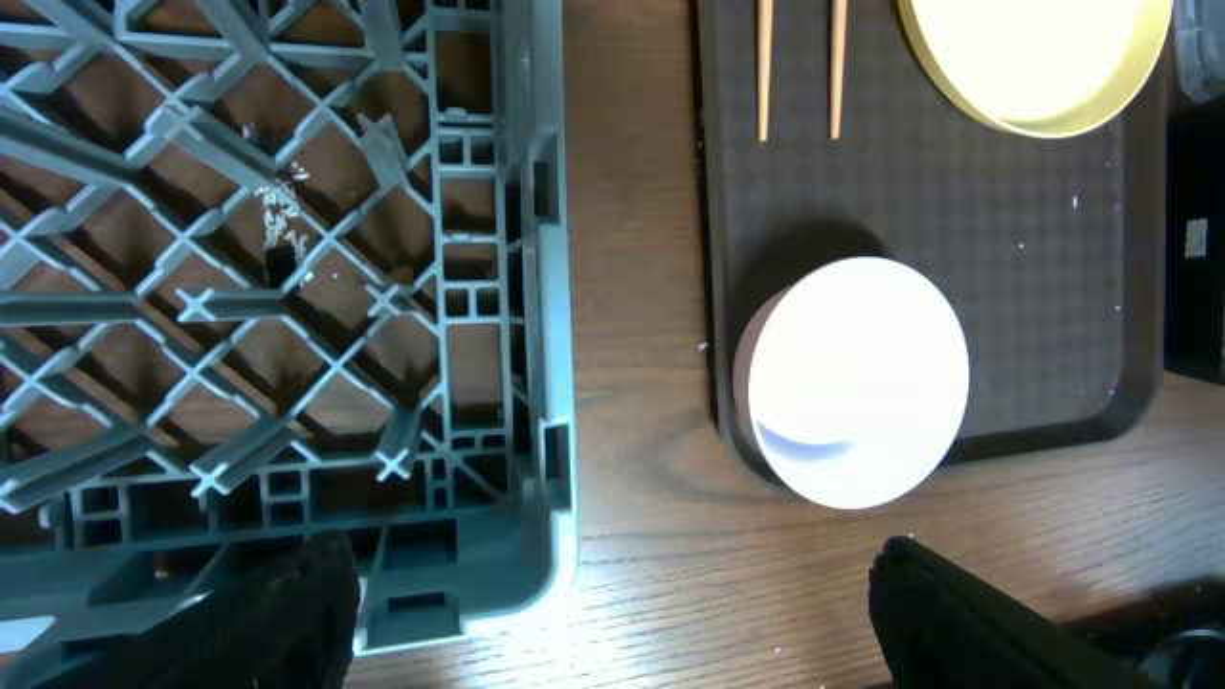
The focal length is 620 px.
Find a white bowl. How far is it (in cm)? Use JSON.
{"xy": [852, 356], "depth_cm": 33.5}
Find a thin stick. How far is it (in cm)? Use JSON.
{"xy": [762, 77], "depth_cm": 31.6}
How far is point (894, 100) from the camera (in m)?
0.34
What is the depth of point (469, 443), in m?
0.29
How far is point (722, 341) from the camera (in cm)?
31.8
